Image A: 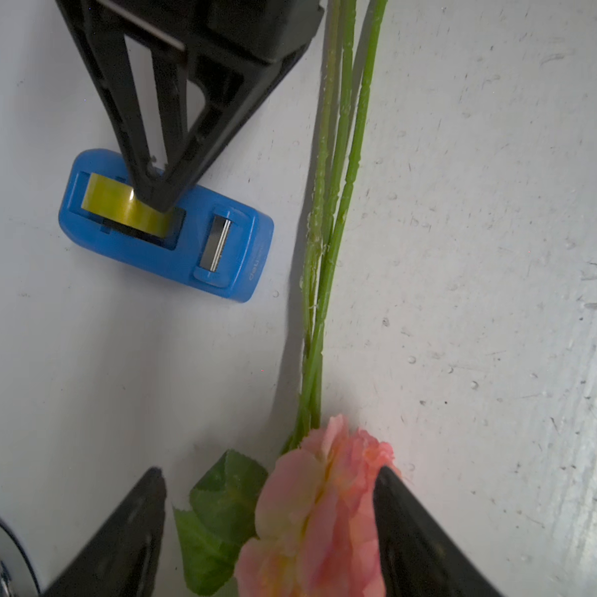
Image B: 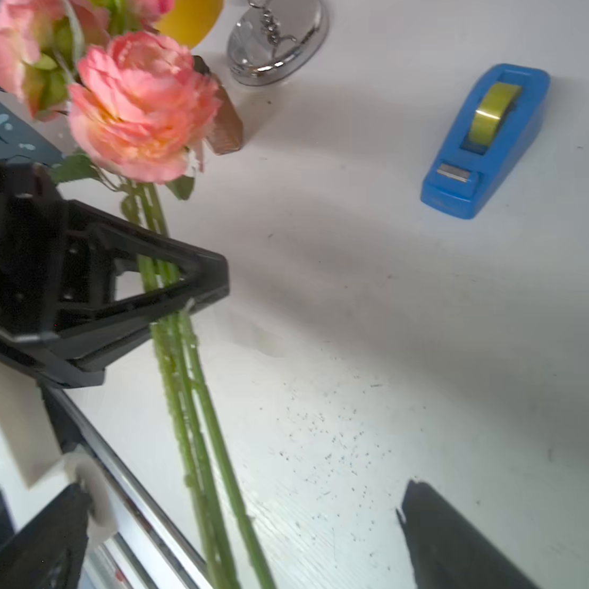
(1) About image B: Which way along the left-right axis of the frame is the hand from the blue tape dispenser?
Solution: left
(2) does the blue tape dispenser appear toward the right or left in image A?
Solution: left
